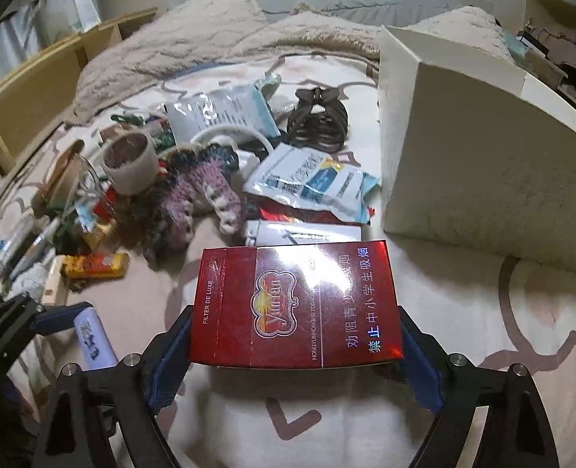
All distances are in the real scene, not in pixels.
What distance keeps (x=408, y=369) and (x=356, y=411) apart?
0.041 metres

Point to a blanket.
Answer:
(213, 34)

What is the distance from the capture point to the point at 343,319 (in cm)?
9.1

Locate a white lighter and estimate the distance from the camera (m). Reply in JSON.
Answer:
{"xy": [305, 234], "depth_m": 0.154}

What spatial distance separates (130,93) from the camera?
0.462 meters

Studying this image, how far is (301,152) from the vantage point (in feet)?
0.664

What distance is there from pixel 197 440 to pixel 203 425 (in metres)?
0.011

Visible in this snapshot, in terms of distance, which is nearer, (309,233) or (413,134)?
(413,134)

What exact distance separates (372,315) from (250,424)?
0.275 ft

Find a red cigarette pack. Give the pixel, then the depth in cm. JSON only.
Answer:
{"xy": [295, 310], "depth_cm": 9.5}

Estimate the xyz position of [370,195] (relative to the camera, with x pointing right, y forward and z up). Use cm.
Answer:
(6.3, 18.0, 3.0)

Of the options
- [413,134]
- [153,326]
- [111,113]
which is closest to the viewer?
[413,134]

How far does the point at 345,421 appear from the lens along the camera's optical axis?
0.310 ft

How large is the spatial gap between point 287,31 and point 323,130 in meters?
0.414

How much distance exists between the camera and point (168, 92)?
413 millimetres

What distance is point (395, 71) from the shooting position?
0.133 m

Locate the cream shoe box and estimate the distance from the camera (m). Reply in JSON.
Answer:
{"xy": [478, 166], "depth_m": 0.097}

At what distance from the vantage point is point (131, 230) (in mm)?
179

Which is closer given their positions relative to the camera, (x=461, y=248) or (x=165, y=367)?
(x=165, y=367)

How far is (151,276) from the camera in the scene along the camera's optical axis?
0.158 meters

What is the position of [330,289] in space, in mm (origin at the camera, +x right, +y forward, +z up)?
(17, 98, -22)
